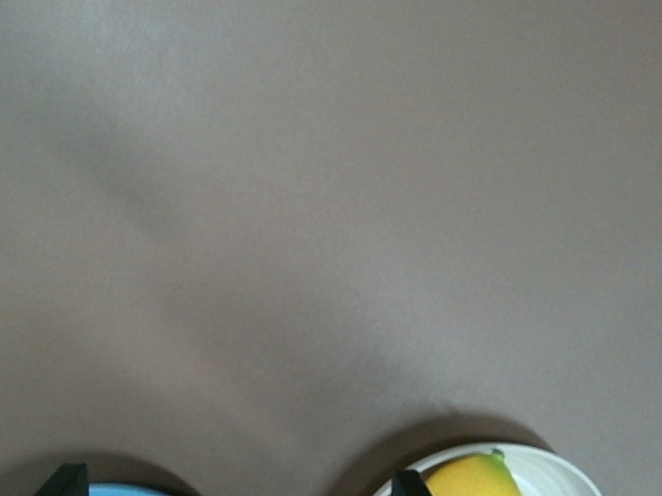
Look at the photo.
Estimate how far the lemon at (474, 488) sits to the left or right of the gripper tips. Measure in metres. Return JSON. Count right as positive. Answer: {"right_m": 0.127}
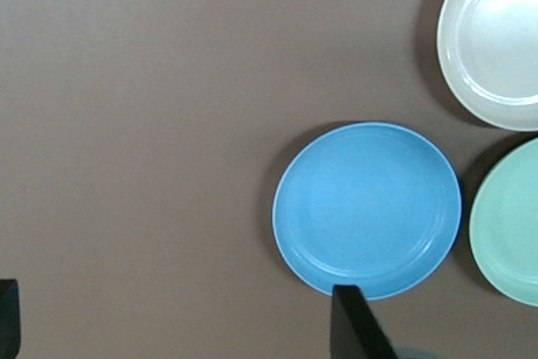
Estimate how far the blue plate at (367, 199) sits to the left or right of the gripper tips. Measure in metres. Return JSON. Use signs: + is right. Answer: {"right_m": 0.179}
